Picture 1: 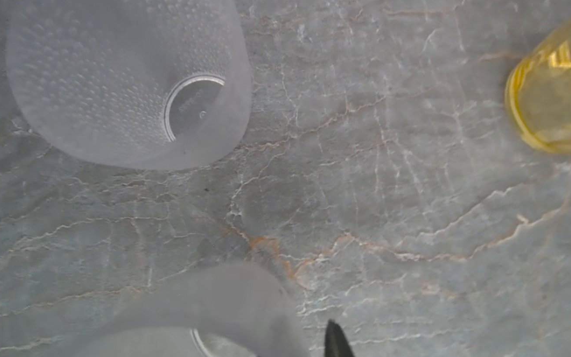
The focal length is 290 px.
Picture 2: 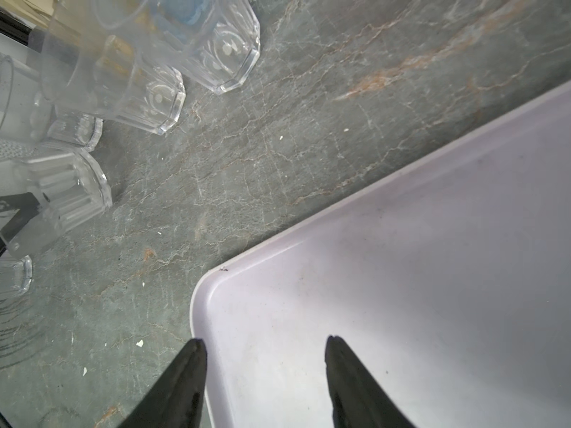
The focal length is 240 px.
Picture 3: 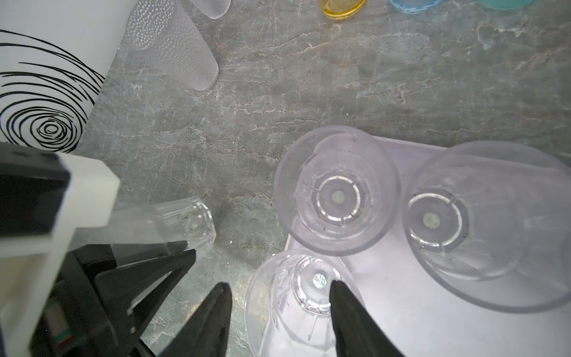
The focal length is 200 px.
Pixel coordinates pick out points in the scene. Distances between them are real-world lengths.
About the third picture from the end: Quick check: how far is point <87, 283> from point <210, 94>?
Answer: It comes to 0.119 m.
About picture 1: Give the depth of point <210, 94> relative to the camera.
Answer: 0.177 m or so.
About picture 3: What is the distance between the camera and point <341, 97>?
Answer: Somewhere near 0.241 m.
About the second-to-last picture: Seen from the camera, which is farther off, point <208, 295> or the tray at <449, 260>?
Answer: Point <208, 295>.
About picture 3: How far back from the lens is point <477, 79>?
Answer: It's about 0.198 m away.
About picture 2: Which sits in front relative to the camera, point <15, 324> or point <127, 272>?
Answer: point <127, 272>
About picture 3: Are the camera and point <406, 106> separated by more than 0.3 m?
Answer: No
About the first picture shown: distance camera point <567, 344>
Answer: Maybe 0.153 m.
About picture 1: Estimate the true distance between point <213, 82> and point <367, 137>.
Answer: Approximately 0.096 m.
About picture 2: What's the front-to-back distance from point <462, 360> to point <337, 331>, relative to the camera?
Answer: By about 0.026 m.
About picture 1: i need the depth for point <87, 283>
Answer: Depth: 0.171 m.
